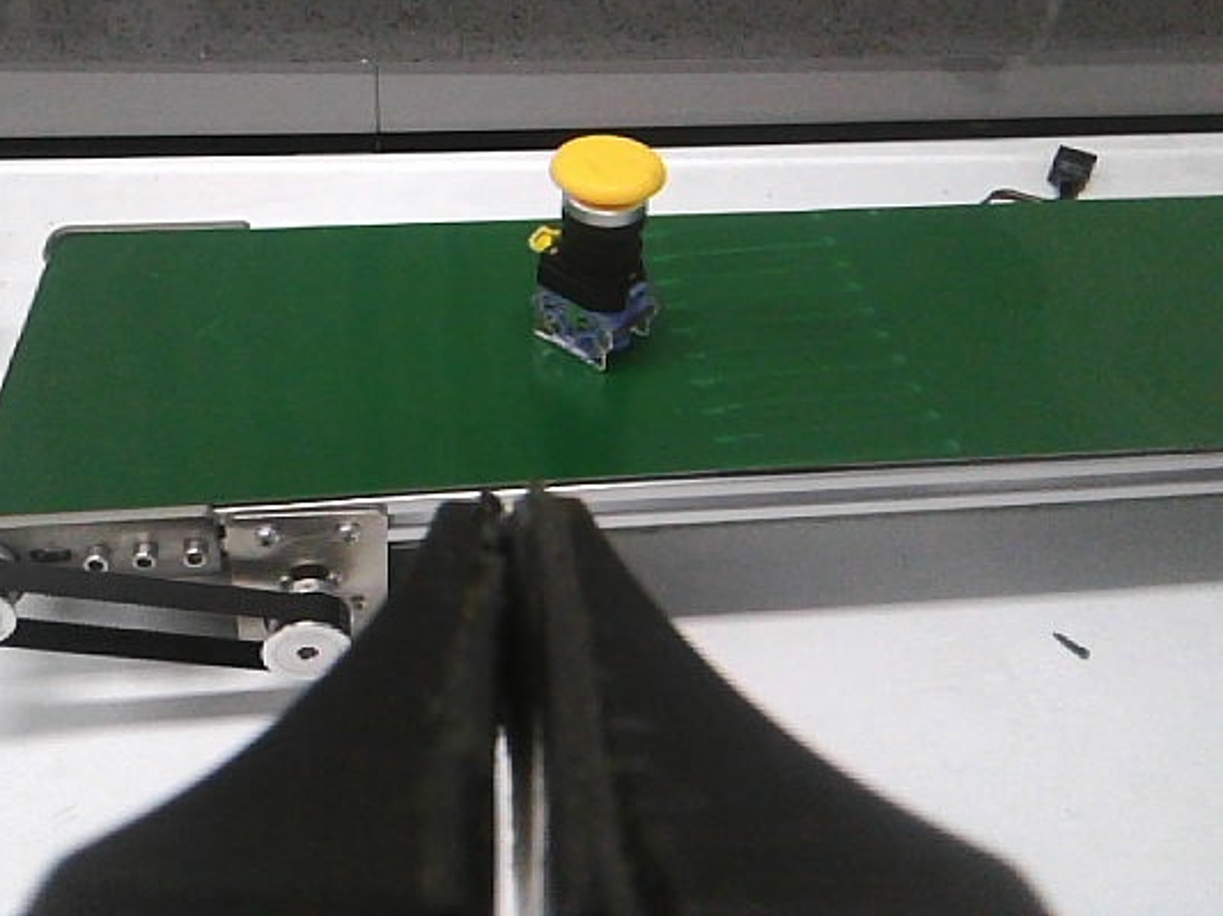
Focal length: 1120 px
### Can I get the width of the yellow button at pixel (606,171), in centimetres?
~3.6 cm.

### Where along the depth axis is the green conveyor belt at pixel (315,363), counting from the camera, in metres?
~0.394 m.

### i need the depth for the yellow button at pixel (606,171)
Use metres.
~0.362 m.

